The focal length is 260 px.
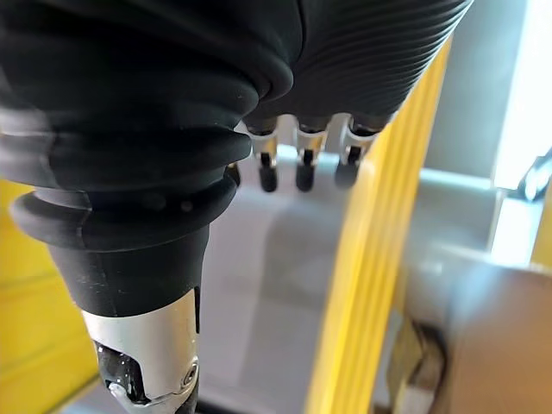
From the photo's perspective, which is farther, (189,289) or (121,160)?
(189,289)

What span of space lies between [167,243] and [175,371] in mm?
48

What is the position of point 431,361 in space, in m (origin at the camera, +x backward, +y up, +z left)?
(-0.442, -0.242, -0.270)

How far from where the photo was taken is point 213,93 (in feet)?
0.189

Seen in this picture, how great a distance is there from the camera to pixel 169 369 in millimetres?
84

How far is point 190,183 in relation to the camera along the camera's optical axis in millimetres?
65

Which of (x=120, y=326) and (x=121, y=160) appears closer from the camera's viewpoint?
(x=121, y=160)

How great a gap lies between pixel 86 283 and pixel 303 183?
16.0cm

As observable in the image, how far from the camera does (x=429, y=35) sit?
62mm

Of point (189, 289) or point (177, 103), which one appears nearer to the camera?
point (177, 103)

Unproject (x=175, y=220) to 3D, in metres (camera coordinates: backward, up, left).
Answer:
(-0.063, -0.001, 0.023)

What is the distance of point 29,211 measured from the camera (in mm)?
58

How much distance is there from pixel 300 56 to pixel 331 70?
0.041ft

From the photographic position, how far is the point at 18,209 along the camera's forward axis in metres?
0.060

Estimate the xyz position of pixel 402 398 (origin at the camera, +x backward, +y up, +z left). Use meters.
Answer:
(-0.456, -0.315, -0.228)

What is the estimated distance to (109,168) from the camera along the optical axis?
0.165 ft

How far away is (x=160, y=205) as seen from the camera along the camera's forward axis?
0.062m

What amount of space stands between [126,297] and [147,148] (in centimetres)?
4.1

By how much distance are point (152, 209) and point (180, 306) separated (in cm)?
3.3

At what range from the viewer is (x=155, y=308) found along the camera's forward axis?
7.3 centimetres

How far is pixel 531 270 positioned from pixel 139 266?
0.564m
